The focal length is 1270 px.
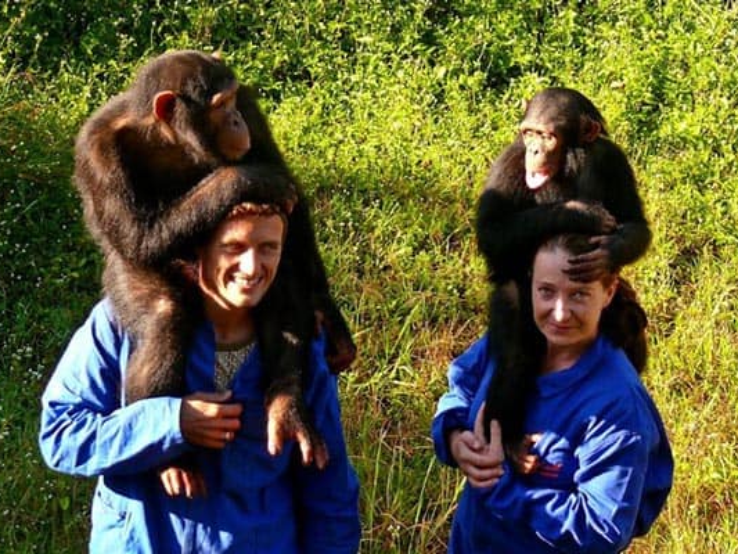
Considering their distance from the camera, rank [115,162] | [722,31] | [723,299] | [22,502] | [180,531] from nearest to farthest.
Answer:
[180,531], [115,162], [22,502], [723,299], [722,31]

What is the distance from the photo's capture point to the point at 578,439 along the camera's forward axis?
283 cm

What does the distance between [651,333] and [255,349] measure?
337cm

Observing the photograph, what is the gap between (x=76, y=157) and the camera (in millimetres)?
3310

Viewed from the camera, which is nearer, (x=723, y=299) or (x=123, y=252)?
(x=123, y=252)

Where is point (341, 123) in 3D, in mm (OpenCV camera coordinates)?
(-151, -836, 6938)

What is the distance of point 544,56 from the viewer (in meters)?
7.39

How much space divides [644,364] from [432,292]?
2.54 metres

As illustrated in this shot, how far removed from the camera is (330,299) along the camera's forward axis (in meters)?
3.40

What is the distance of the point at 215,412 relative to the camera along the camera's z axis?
8.29 feet

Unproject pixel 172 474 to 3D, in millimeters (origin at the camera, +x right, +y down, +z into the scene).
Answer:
(-403, 404, 2604)

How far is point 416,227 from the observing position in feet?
20.5

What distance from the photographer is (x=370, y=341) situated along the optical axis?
5.57m

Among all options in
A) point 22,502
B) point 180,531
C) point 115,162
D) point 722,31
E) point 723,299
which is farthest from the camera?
point 722,31

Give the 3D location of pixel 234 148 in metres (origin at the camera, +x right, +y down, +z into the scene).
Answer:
(-0.34, -0.33, 3.26)

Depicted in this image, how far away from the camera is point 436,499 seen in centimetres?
486

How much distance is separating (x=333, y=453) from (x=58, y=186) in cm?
369

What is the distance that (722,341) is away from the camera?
220 inches

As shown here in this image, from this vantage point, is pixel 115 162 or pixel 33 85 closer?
pixel 115 162

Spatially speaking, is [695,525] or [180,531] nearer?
[180,531]

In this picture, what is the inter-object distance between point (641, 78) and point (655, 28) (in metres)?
0.59

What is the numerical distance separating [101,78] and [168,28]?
617 millimetres

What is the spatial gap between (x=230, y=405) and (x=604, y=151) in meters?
1.95
